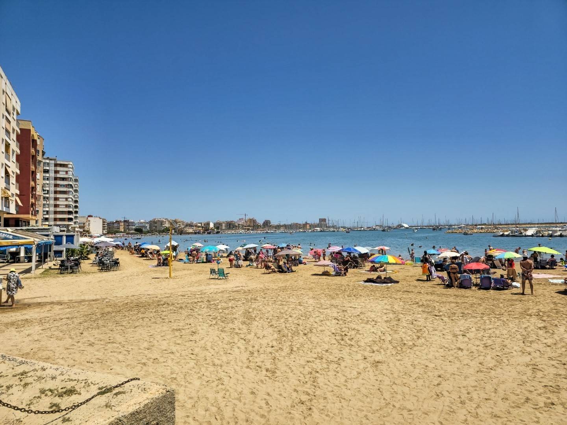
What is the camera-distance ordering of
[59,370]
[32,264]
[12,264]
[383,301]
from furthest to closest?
[12,264]
[32,264]
[383,301]
[59,370]

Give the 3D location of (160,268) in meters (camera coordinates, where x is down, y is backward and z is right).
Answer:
(3.95, -23.42, -8.69)

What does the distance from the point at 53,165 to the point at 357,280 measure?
266 ft

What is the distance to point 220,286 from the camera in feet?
50.6

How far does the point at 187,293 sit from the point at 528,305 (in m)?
12.2

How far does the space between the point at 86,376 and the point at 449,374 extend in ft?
18.8

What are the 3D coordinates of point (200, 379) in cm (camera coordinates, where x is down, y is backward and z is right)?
(287, -570, -143)

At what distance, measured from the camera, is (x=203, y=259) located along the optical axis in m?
28.6

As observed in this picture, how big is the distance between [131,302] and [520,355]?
11222mm

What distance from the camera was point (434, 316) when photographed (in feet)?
30.9

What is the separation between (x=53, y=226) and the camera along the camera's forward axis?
3681 cm

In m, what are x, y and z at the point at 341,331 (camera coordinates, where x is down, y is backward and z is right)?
(2.94, -8.12, 1.43)

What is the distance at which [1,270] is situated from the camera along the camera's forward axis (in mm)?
19297

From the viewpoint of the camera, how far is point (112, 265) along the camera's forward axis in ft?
72.2

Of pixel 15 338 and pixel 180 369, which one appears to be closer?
pixel 180 369

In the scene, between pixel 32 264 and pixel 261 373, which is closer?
pixel 261 373

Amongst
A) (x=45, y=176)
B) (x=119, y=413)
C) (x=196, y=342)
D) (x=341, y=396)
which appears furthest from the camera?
(x=45, y=176)

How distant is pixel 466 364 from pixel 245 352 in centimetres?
430

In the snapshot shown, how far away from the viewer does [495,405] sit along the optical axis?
4977 mm

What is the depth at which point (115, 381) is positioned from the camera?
114 inches

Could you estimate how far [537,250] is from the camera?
18.0m

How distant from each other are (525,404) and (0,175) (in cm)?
3303

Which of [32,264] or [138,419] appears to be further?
[32,264]
